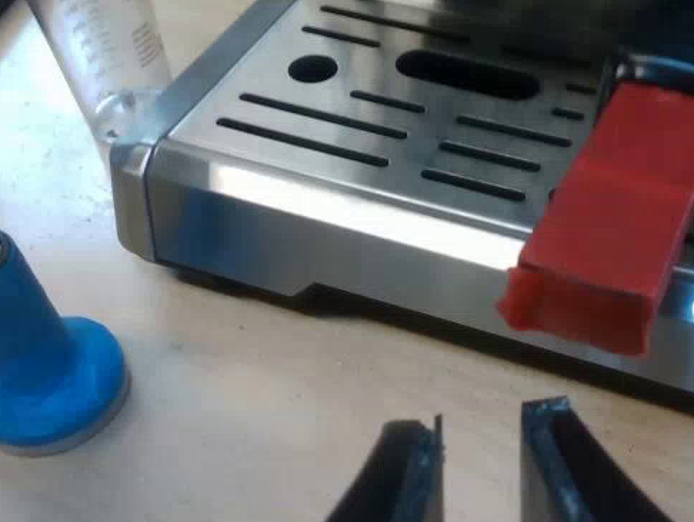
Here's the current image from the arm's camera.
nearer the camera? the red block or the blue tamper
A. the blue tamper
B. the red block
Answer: B
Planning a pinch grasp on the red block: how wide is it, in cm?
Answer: 2.1 cm
